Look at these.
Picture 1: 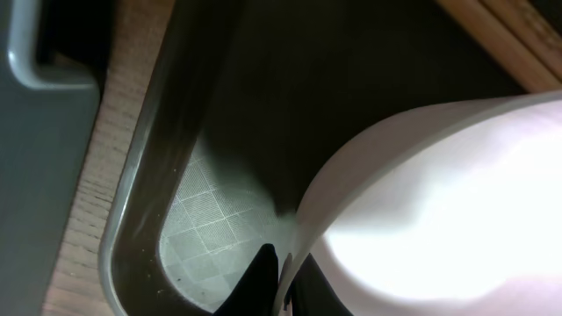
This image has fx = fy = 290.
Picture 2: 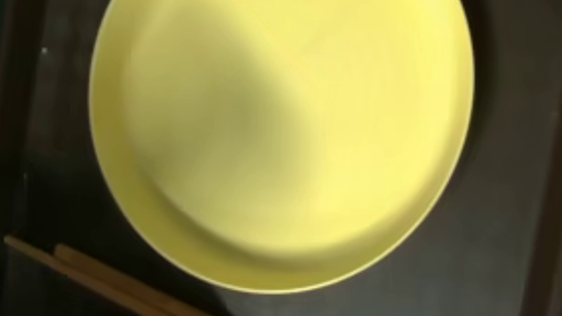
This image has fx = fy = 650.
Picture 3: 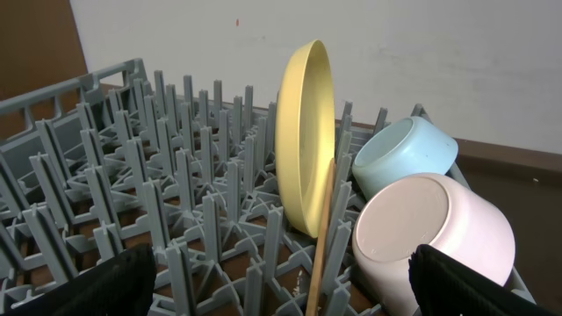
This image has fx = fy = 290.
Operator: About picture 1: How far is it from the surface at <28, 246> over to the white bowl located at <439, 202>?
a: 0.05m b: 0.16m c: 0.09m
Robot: b
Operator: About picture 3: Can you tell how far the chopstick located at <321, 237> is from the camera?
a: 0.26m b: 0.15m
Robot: a
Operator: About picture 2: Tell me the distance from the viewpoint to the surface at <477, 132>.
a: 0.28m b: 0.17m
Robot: a
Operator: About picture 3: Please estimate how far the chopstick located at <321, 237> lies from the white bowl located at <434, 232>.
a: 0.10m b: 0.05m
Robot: a
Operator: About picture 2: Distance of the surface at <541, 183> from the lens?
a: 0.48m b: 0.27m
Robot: b
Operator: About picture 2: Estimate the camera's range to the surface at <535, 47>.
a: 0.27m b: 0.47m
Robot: a
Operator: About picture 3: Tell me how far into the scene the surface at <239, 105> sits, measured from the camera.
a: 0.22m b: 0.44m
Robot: b
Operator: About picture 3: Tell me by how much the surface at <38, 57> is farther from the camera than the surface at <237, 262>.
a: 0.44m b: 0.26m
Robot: b
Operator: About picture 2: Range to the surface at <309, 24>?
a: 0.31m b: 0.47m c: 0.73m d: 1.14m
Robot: a
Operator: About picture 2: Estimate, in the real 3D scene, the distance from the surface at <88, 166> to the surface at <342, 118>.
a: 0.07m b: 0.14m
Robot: b
